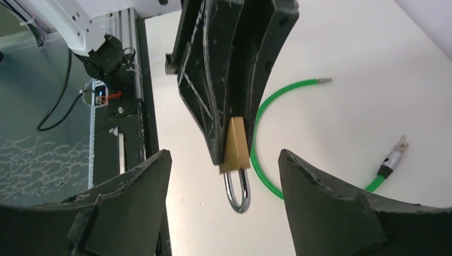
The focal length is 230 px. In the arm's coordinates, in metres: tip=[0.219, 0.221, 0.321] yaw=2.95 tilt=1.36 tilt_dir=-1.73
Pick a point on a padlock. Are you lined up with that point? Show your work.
Padlock: at (236, 146)
Going straight down, the gripper lands at: (229, 164)
Offset right in the image ≈ 0.006 m
Offset up in the image ≈ 0.010 m
Image right, in the arm's axes = (cos(yaw), sin(yaw)) = (cos(2.95), sin(2.95)) = (-0.982, 0.190)
Image up, in the arm's axes = (-sin(yaw), cos(yaw)) = (-0.190, -0.982)
Move = offset right × image right + offset up × image up = 0.006 × (-0.982, 0.190) + 0.010 × (-0.190, -0.982) = (-0.008, -0.009) m
Goal = tip + move = (0.219, 0.221) + (-0.008, -0.009) = (0.211, 0.212) m
Distance to move = √((-0.008)² + (-0.009)²) = 0.012 m
Lined up (within 0.02 m)? 0.012 < 0.02, so yes
